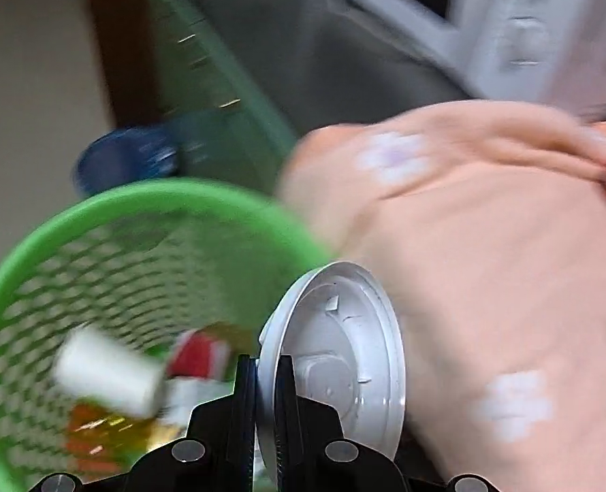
1. Where along the depth axis is the green basket at x=25, y=299, counting from the camera, in centimetres? Just the number.
26.3
2. The green basket at x=25, y=299 to the white plastic lid at x=342, y=350, how far, in centimetres? Just the number.
24.8
3. Measure how far the peach towel at x=488, y=245 and the surface at x=82, y=332 are from each other. [centimetres] Just the number.
32.7
4. Depth of the white paper cup at x=110, y=372 minus depth of the white plastic lid at x=342, y=350, in centimetres? Just the number.
14.9
5. Is the peach towel at x=488, y=245 out past 52 cm from the camera?
no
